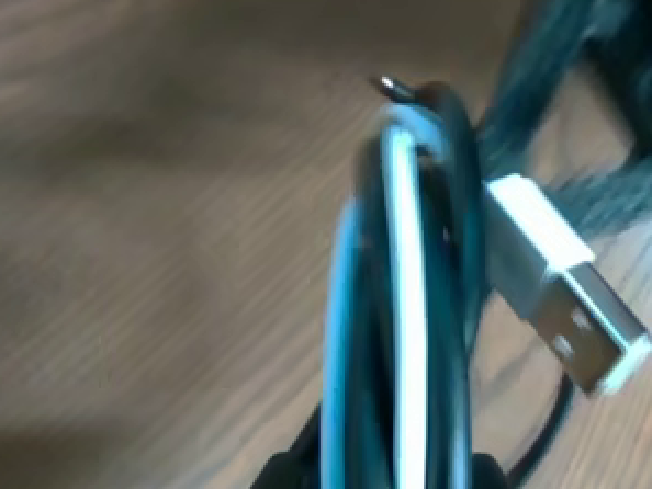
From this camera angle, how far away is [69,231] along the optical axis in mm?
283

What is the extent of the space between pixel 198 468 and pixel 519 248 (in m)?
0.18

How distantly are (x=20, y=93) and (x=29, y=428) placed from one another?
134mm

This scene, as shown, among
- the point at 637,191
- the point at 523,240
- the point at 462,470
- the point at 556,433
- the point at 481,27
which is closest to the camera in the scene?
the point at 462,470

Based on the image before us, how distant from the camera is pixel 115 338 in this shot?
0.28 m

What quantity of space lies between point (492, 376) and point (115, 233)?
0.579ft

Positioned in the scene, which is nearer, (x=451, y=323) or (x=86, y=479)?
(x=451, y=323)

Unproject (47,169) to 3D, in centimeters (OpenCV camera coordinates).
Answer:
(-10.9, -3.0, 29.0)

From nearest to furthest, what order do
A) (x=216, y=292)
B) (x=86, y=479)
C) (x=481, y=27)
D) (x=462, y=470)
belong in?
(x=462, y=470)
(x=86, y=479)
(x=216, y=292)
(x=481, y=27)

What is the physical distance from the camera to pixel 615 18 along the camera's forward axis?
15.3cm

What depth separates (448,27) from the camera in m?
0.41

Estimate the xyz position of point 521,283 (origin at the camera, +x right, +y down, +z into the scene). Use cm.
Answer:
(3.6, 0.7, 12.9)

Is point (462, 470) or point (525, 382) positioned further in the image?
point (525, 382)

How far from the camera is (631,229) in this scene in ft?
1.29

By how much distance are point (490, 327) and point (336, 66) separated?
0.15 m

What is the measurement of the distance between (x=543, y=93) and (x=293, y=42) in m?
0.24

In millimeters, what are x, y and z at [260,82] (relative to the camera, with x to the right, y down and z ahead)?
(-31, -78, 343)

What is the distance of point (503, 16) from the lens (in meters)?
0.43

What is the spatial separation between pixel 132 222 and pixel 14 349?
0.07 m

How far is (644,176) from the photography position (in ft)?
0.48

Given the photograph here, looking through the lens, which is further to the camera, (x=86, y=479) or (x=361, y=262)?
(x=86, y=479)

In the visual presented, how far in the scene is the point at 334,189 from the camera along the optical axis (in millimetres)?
335

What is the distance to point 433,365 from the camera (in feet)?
0.27
